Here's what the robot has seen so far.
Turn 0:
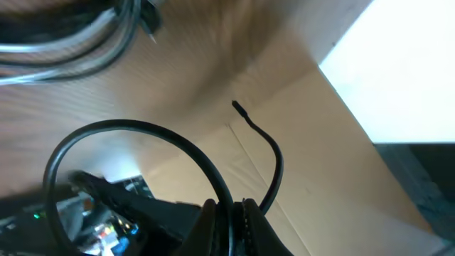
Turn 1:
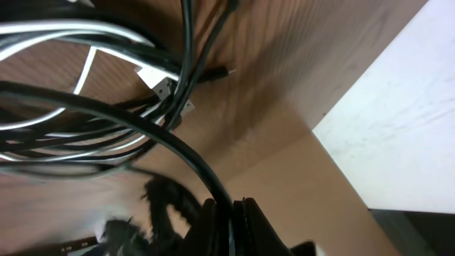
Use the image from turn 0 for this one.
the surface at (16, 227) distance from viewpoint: 355 millimetres
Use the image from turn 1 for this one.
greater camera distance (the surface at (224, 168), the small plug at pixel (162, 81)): the surface at (224, 168)
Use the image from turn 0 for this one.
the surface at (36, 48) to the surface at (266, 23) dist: 245 millimetres
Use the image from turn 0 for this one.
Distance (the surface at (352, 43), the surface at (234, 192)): 633 millimetres
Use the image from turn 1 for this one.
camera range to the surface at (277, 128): 552 millimetres
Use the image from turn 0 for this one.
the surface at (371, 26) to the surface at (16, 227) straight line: 795 millimetres
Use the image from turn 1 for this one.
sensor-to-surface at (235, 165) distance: 708 millimetres
